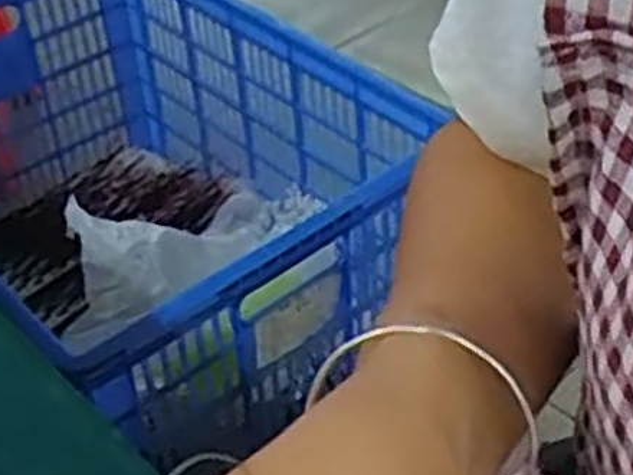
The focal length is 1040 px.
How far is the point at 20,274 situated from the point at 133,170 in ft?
0.96

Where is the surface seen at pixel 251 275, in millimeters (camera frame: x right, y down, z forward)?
(-57, 33, 898)

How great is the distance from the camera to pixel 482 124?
0.36m

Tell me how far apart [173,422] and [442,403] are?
780 millimetres

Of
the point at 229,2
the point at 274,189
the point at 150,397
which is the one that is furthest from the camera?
the point at 274,189

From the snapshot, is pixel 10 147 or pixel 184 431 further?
pixel 10 147

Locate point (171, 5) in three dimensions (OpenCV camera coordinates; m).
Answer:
(-0.186, -0.298, 1.346)

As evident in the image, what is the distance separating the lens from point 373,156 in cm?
114.7

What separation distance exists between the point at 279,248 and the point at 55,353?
8.29 inches

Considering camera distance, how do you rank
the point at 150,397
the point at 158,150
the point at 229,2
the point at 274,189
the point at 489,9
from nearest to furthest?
the point at 489,9 < the point at 150,397 < the point at 229,2 < the point at 274,189 < the point at 158,150

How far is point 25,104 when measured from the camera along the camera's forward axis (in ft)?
4.85

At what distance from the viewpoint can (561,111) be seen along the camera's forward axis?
255 mm

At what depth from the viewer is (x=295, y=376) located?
41.88 inches

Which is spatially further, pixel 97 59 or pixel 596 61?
pixel 97 59

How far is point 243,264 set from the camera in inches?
34.87

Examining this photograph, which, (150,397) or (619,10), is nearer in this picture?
(619,10)

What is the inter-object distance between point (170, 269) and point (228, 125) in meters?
0.40

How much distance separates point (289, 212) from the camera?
4.302 feet

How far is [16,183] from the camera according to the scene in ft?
4.95

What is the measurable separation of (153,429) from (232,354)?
0.10 m

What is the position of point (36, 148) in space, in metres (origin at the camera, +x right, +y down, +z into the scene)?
(-0.401, -0.126, 1.491)

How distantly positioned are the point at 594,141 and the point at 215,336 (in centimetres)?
72.9

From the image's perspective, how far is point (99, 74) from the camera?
1483mm
